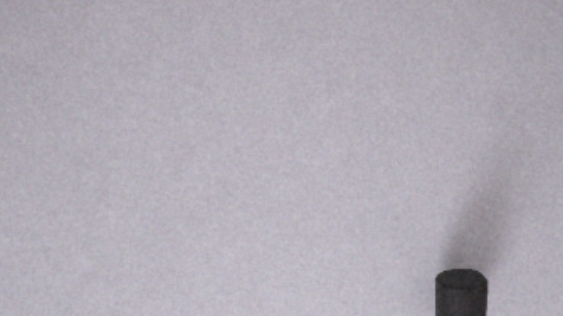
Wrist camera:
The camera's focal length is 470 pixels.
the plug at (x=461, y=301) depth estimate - 225 mm.
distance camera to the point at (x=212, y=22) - 254 mm.
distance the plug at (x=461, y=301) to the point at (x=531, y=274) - 65 mm.
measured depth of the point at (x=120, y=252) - 268 mm.
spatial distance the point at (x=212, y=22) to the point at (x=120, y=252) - 145 mm.
